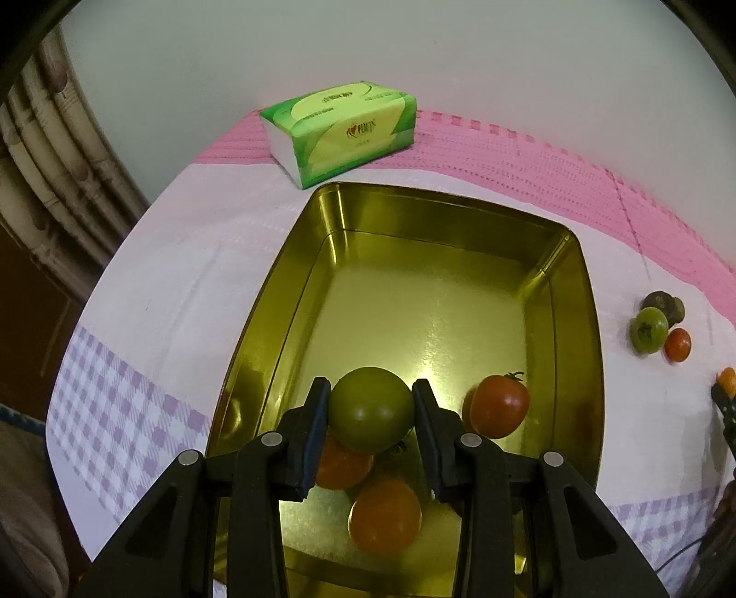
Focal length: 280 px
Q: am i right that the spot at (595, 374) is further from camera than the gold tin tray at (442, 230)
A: no
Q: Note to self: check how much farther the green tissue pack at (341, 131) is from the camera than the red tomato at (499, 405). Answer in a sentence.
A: I'd say 8.5 cm.
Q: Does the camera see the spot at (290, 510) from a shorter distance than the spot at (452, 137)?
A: yes
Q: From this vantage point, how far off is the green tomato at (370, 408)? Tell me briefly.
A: Maybe 9.7 cm.
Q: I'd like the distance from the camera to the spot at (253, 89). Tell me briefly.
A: About 33.1 cm from the camera.
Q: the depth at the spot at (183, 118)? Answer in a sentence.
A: Its depth is about 40.0 cm.
